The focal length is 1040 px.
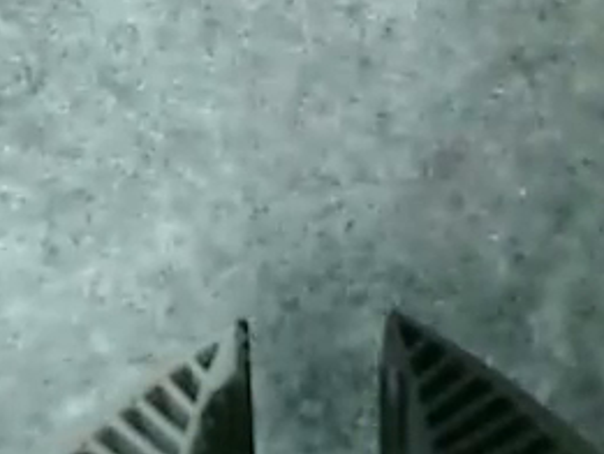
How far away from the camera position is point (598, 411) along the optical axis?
0.15m

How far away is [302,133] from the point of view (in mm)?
163

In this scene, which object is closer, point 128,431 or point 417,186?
point 128,431

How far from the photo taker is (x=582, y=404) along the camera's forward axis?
153mm

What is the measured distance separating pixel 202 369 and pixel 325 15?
0.228 feet

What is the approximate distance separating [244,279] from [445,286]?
30mm

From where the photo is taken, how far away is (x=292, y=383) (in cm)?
15.6

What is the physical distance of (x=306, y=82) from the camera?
6.47 inches

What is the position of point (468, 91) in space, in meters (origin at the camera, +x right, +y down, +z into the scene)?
(0.026, -0.021, 0.162)

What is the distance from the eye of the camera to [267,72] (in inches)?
6.50

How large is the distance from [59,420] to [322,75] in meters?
0.07

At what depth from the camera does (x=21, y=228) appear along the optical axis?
16.3 cm

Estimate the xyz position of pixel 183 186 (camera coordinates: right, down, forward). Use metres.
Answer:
(-0.018, -0.006, 0.163)

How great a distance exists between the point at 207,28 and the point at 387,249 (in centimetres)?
4.6

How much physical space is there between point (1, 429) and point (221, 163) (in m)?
0.05

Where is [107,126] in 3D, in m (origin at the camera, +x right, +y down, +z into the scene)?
(-0.030, -0.016, 0.165)

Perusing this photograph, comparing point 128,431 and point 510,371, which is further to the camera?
point 510,371

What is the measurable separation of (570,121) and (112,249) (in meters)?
0.07

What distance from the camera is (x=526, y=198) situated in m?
0.16

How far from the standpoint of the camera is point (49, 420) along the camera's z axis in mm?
157
